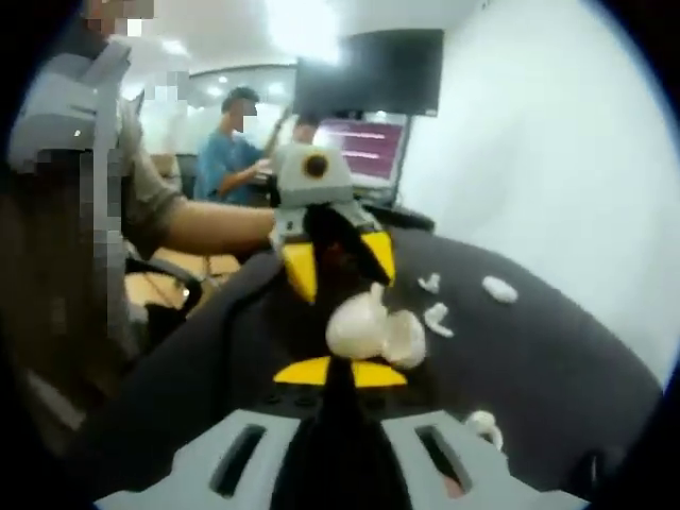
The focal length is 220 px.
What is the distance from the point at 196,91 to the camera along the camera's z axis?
2115 mm

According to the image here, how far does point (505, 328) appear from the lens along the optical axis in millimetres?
183

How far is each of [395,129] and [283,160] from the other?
0.632 m

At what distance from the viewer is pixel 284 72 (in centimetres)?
214.2

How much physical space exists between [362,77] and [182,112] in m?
3.284

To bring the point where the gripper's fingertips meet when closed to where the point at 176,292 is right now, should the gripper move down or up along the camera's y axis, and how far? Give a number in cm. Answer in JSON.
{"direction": "down", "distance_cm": 18.2}

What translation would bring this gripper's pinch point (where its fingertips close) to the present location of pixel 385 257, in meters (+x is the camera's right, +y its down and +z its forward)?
(0.019, -0.055, 0.026)

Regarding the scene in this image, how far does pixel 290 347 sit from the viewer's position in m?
0.129

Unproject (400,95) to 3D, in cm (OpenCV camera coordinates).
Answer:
(18.8, -51.4, 56.6)

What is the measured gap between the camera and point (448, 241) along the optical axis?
65.1cm

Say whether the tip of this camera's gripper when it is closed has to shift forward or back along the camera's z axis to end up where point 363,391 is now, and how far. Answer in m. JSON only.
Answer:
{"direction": "back", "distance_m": 0.050}

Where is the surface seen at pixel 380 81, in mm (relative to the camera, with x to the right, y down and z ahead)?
(135, -592, 584)

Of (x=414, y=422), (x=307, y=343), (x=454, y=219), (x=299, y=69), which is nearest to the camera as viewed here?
(x=414, y=422)

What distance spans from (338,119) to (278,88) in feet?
7.558

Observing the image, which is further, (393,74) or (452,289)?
(393,74)

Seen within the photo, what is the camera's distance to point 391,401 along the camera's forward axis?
0.223 ft

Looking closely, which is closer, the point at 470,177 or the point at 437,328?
the point at 437,328

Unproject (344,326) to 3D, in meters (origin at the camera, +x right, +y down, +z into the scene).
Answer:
(0.002, 0.035, 0.108)

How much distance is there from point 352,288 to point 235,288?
0.114 m

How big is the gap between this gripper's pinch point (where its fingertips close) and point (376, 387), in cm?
4.9

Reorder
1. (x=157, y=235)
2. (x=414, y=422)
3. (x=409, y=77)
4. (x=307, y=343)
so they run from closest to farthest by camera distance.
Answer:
(x=414, y=422), (x=307, y=343), (x=157, y=235), (x=409, y=77)

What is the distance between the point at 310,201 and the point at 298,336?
140mm

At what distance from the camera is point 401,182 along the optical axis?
89.36 inches

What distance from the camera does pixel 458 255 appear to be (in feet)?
1.602

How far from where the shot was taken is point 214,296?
162mm

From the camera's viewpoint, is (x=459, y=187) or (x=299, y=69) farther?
(x=459, y=187)

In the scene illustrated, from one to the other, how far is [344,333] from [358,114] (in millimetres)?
861
